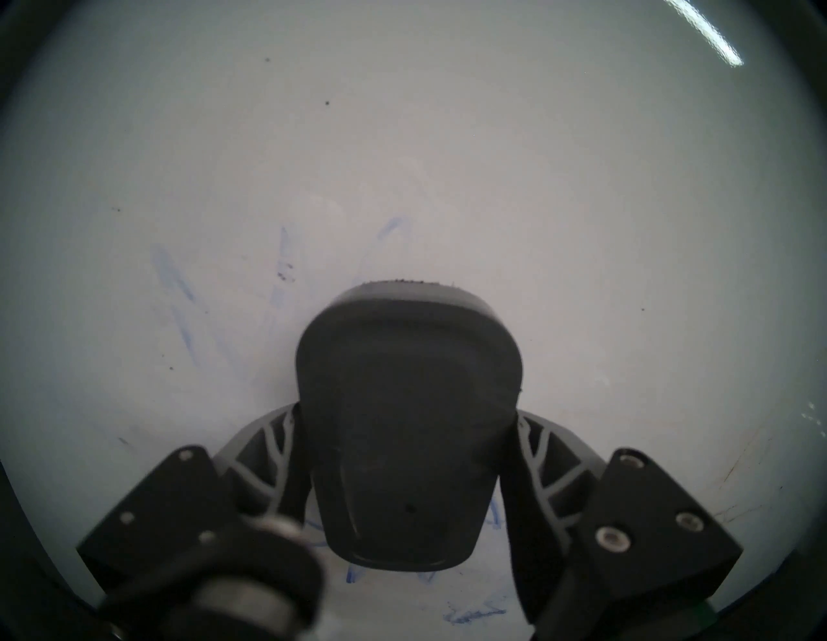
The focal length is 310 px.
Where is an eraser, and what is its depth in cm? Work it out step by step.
Pixel: (404, 426)
Edge pixels: (302, 426), (513, 426)
Size in pixels = 513 - 302 = 211 px
Physical size ~ 6.3 cm
Depth = focal length * physical size / size in pixels = 310 * 6.3 / 211 = 9.3 cm
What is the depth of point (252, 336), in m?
0.105
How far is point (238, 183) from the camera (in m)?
0.087
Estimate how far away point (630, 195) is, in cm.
9.2
